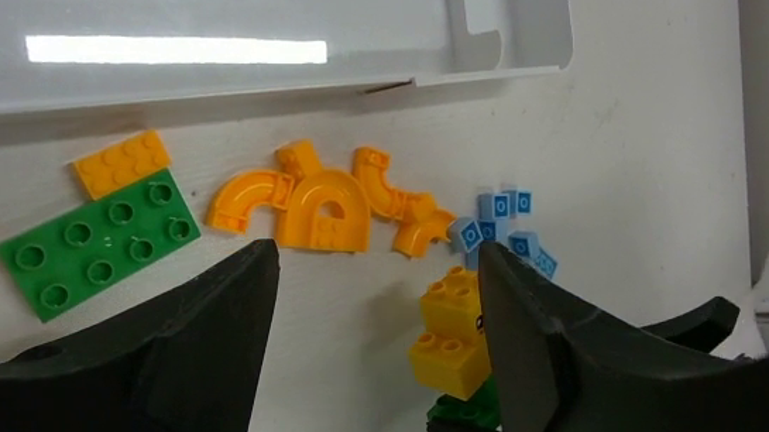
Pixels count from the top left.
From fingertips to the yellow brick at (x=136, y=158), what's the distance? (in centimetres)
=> 11.9 centimetres.
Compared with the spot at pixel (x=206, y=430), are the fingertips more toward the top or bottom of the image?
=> Top.
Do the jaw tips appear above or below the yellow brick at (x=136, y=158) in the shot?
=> Below.
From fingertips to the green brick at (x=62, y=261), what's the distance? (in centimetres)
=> 12.5 centimetres.
